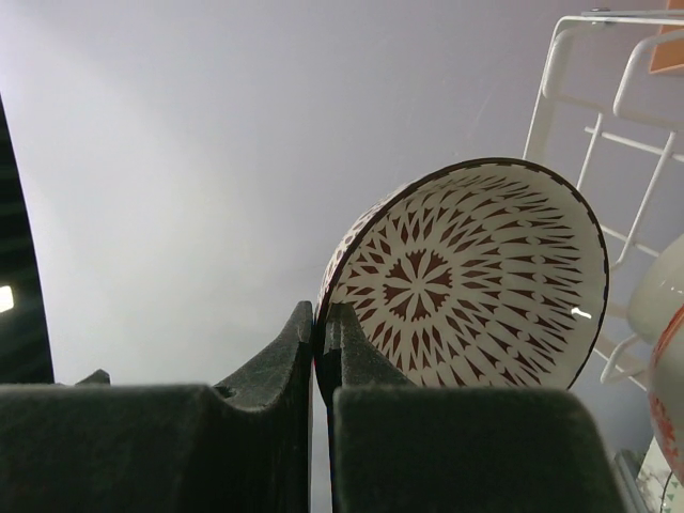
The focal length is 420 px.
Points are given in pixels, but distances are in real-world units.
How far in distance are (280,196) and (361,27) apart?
211mm

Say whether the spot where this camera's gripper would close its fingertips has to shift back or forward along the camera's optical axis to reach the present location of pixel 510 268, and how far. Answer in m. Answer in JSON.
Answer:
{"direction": "forward", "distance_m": 0.036}

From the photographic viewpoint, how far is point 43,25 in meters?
0.545

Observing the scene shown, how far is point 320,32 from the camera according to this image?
0.455m

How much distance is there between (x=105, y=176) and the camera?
596 mm

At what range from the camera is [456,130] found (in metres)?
0.446

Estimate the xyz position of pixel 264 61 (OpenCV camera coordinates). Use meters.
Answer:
(-0.091, -0.226, 0.481)

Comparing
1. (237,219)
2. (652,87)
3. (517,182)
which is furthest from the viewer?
(237,219)

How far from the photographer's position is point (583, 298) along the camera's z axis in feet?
0.581

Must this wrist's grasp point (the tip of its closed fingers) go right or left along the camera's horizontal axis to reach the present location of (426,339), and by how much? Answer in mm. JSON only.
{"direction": "right", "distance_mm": 45}

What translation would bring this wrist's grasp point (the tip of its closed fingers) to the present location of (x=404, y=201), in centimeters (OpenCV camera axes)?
(3.1, -4.1, 1.7)

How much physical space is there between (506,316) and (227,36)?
0.457 metres

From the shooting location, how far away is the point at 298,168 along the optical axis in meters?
0.509

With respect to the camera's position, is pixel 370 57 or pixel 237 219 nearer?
pixel 370 57

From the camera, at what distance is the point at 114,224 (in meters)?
0.620

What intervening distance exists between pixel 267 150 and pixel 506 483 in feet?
1.693

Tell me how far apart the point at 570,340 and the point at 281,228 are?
0.410m

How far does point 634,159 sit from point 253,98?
41.2cm

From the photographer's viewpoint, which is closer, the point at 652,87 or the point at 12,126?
the point at 652,87

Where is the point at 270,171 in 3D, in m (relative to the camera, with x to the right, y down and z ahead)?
(-0.090, -0.107, 0.521)

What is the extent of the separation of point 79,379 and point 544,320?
0.838m

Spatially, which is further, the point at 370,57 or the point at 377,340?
the point at 370,57

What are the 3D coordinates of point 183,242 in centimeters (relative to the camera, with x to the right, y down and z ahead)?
(-22.7, -2.3, 59.3)

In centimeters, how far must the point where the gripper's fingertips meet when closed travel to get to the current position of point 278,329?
46.1

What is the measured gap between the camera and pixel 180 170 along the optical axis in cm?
55.6

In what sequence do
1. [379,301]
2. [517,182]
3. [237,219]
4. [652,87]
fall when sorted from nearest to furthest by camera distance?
[517,182], [379,301], [652,87], [237,219]

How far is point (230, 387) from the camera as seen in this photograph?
2.99 inches
